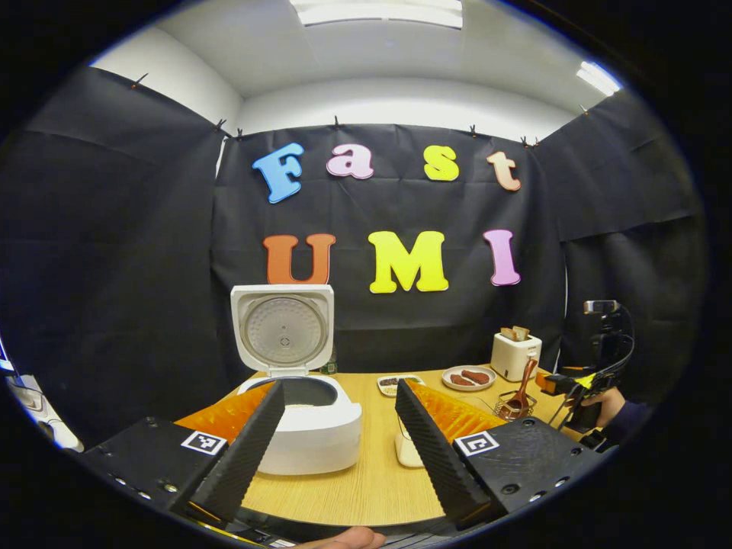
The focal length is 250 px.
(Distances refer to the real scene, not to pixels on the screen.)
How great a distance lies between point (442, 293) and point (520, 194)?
2.290 feet

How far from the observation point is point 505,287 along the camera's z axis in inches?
37.80

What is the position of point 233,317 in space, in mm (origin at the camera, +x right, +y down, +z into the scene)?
(-270, 100, 439)

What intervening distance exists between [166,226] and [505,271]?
1392mm

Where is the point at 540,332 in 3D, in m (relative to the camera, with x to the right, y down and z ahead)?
(0.771, 0.283, 0.838)

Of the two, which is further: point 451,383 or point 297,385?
point 451,383

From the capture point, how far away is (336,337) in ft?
3.089

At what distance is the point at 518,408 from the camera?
0.368 meters

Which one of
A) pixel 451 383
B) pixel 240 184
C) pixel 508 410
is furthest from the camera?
pixel 240 184

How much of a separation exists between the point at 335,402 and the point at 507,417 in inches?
14.56

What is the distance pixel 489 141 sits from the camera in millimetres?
1021

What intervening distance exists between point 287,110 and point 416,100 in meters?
0.869

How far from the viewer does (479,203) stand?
979mm

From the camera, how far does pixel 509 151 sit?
3.260 feet

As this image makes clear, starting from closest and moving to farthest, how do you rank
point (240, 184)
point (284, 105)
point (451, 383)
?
point (451, 383), point (240, 184), point (284, 105)

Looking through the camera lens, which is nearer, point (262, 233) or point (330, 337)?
point (330, 337)

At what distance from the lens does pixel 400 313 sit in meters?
0.970

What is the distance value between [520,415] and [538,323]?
67.6 cm

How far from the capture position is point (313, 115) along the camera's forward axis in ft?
3.906

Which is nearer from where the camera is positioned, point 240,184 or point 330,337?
point 330,337

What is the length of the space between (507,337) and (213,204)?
134.4cm

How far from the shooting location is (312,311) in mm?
508

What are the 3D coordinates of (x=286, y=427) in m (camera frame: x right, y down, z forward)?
(-0.104, 0.236, 0.255)
